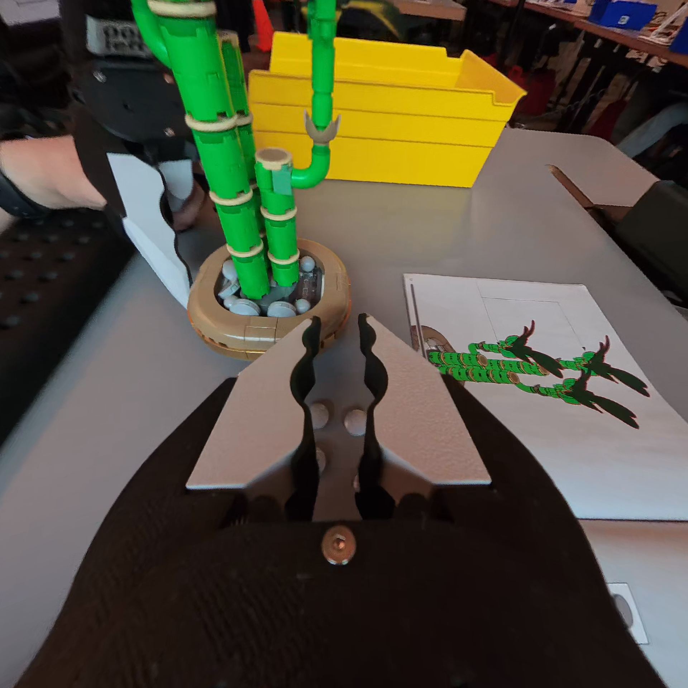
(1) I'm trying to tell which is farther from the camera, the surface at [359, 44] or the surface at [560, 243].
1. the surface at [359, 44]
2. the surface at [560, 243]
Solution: 1
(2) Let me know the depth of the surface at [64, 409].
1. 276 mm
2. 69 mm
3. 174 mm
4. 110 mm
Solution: 3
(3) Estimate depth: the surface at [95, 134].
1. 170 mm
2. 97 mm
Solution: 1
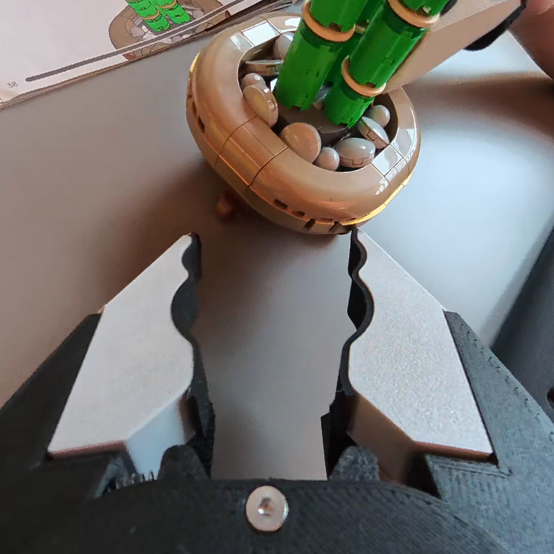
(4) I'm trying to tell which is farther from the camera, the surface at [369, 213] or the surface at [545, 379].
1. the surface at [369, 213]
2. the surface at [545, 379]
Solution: 2
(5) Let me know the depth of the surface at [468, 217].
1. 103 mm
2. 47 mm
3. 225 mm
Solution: 3
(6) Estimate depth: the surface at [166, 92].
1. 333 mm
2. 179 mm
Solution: 2
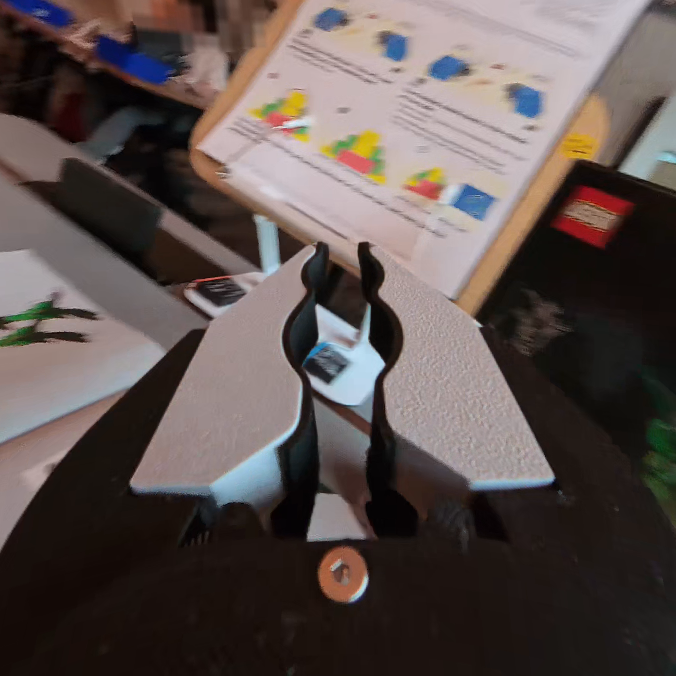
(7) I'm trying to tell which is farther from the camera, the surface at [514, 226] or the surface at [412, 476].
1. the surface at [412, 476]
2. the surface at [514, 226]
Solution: 2
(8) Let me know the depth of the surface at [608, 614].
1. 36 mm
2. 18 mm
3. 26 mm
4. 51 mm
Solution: 4
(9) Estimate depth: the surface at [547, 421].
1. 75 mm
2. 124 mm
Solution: 1
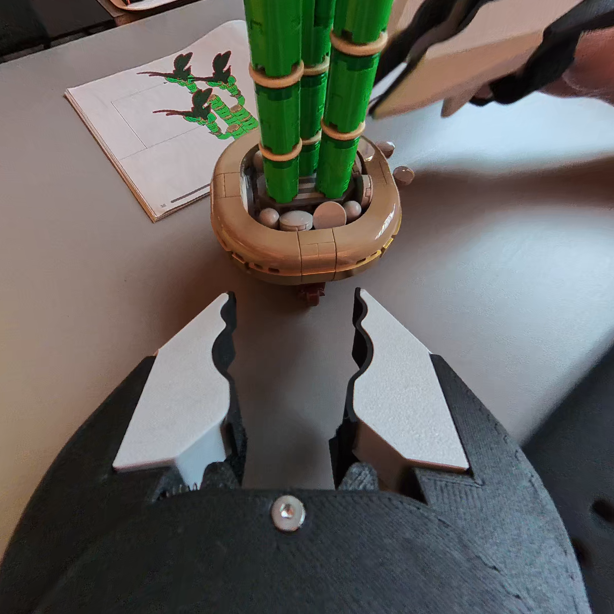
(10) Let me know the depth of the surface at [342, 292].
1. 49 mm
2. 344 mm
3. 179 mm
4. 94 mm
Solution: 3
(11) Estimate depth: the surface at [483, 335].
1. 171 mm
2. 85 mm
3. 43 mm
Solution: 1
